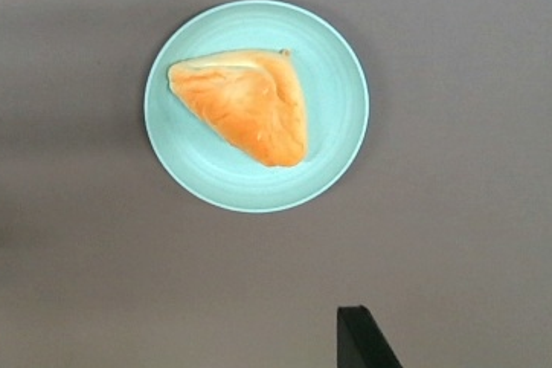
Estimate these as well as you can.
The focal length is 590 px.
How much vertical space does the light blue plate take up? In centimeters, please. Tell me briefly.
It's 1.5 cm tall.
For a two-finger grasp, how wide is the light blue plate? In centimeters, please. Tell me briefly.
I'd say 20.2 cm.
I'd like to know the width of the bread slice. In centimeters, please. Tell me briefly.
Best guess: 10.6 cm.
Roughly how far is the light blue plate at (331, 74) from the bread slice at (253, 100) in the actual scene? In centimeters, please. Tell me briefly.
It comes to 7.8 cm.
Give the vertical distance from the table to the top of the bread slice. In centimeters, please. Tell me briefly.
It reaches 4.1 cm.
